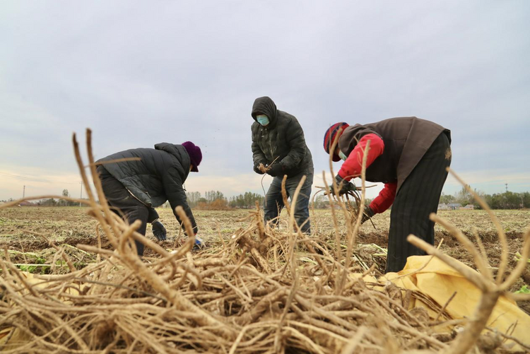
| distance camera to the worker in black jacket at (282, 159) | 3.59 m. |
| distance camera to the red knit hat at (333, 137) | 2.51 m. |
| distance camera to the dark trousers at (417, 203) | 2.05 m. |
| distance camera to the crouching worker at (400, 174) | 2.13 m. |
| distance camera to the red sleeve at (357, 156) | 1.89 m. |
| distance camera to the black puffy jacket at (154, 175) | 3.02 m. |
